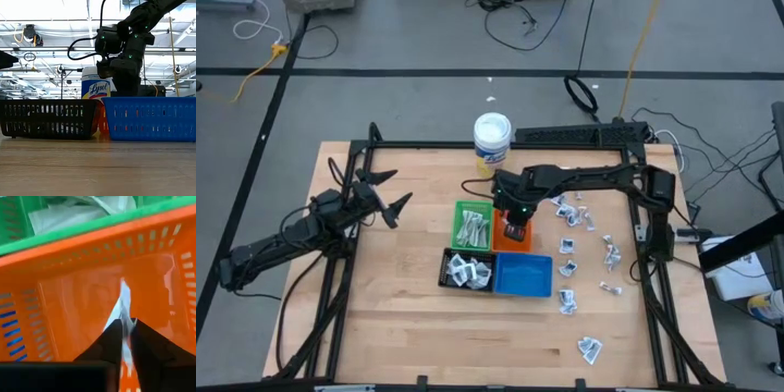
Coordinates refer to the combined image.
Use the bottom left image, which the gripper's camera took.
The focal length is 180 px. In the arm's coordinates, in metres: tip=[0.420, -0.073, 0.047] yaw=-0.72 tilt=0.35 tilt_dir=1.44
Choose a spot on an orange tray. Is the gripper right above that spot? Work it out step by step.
Orange tray: at (97, 299)
Spot straight below the gripper: (130, 313)
Error right in the picture ≈ -0.029 m
Error up in the picture ≈ 0.012 m
Picture right, in the arm's axes = (cos(yaw), sin(yaw)) = (cos(-0.72), sin(-0.72)) = (0.752, -0.659)
Picture up, in the arm's axes = (-sin(yaw), cos(yaw)) = (0.659, 0.752)
Move = error right · picture right + error up · picture up = -0.029 · (0.752, -0.659) + 0.012 · (0.659, 0.752) = (-0.014, 0.028) m
New position = tip + move = (0.420, -0.073) + (-0.014, 0.028) = (0.406, -0.045) m
Distance to move = √((-0.014)² + 0.028²) = 0.031 m
Lined up (within 0.02 m)? 0.031 ≥ 0.02, so no
